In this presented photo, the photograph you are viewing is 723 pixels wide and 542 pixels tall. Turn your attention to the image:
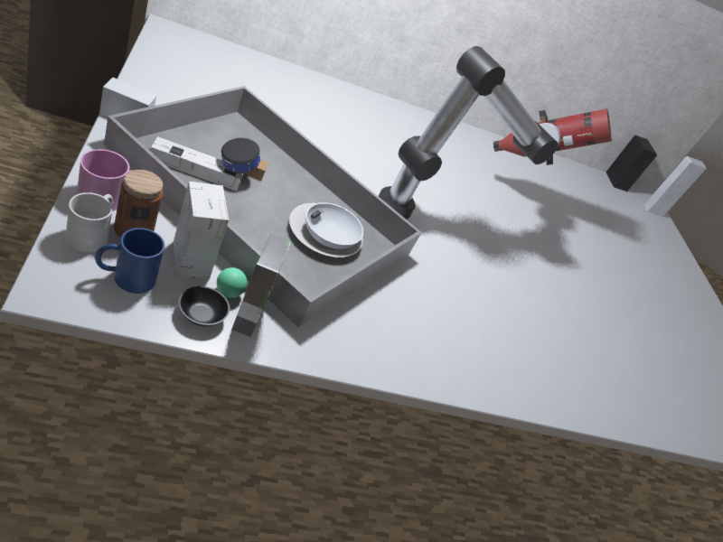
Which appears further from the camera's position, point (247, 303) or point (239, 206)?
point (239, 206)

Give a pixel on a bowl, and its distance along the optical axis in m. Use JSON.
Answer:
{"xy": [333, 226], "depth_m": 1.494}

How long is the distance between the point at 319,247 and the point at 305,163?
293 millimetres

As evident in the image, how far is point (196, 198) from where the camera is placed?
116.2 cm

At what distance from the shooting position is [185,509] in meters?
1.70

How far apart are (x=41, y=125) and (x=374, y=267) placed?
178.8 cm

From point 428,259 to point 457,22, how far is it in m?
0.81

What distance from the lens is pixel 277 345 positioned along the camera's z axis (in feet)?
3.94

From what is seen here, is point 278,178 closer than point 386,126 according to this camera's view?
Yes

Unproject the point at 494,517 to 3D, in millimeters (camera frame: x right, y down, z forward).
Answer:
(418, 772, 2044)

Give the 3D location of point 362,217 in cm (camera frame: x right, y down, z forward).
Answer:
(0.3, -13.0, 157.1)

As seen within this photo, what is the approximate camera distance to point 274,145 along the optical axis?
164.5 cm

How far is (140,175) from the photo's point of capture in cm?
119.0

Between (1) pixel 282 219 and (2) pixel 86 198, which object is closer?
(2) pixel 86 198

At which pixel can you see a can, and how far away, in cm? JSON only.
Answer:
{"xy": [240, 154], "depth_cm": 142.9}

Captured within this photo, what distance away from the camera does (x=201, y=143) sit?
60.61 inches

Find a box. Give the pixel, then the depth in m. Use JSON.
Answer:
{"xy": [195, 163], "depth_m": 1.424}

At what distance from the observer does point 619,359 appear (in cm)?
156.8

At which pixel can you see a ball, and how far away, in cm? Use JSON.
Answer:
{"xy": [231, 283], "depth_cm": 120.1}

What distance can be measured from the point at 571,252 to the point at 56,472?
148.4 cm

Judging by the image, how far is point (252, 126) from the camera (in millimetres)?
1668
